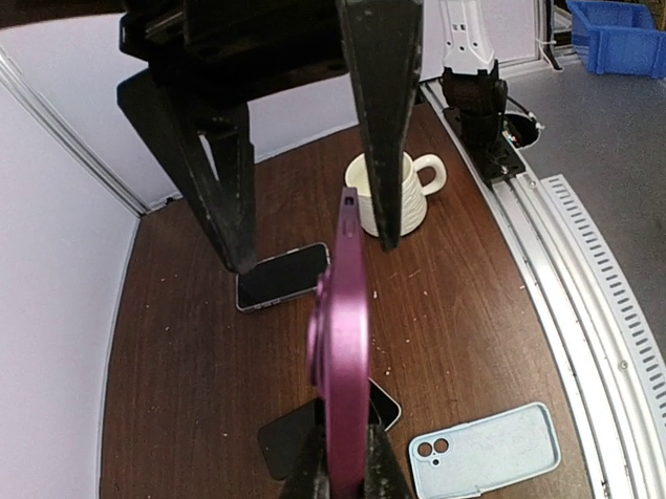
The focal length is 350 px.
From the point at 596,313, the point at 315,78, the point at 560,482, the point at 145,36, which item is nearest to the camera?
the point at 145,36

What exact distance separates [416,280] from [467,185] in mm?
171

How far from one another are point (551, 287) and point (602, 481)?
0.231m

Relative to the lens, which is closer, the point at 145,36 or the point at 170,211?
the point at 145,36

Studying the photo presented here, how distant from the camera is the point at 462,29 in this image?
1.143ft

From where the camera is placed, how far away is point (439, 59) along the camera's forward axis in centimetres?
62.5

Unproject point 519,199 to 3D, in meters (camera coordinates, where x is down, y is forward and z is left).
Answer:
(-0.071, 0.444, -0.260)

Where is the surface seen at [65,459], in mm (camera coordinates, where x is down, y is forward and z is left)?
(347, 402, 453)

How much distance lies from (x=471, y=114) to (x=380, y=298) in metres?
0.294

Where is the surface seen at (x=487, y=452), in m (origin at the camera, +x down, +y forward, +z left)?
(0.206, 0.294, -0.156)

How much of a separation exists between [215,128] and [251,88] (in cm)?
2.3

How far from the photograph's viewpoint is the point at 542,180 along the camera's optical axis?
0.441m

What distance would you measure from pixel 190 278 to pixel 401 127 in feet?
1.879

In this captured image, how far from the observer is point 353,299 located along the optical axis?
0.061 meters

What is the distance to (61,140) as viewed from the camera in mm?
603

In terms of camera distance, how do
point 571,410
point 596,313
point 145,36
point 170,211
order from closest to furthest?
point 145,36 < point 571,410 < point 596,313 < point 170,211

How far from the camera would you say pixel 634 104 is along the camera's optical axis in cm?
44.6

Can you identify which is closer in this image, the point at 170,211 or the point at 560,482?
the point at 560,482

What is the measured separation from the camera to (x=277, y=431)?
37.3 cm

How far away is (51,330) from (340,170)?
1.962 feet

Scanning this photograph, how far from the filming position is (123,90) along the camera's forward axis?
0.098m

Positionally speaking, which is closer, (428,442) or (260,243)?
(428,442)

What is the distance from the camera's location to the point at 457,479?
11.40 inches
